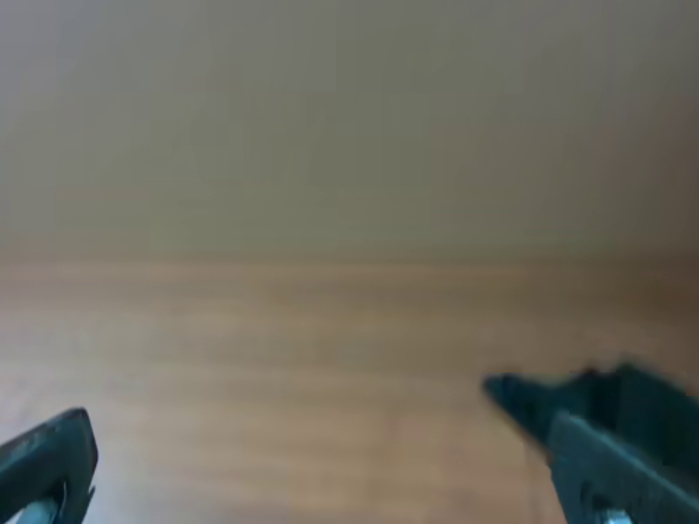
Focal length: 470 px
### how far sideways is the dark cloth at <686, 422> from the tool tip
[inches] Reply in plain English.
8.8 inches to the right to line up with the dark cloth at <686, 422>.

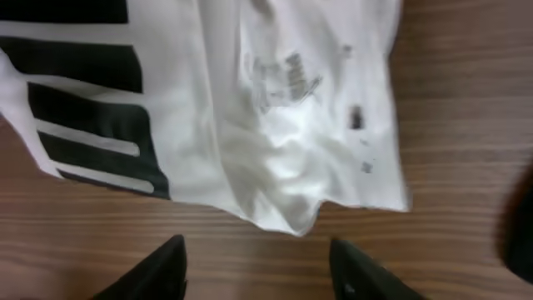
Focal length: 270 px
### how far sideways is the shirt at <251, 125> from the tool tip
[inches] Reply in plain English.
0.3 inches to the left to line up with the shirt at <251, 125>.

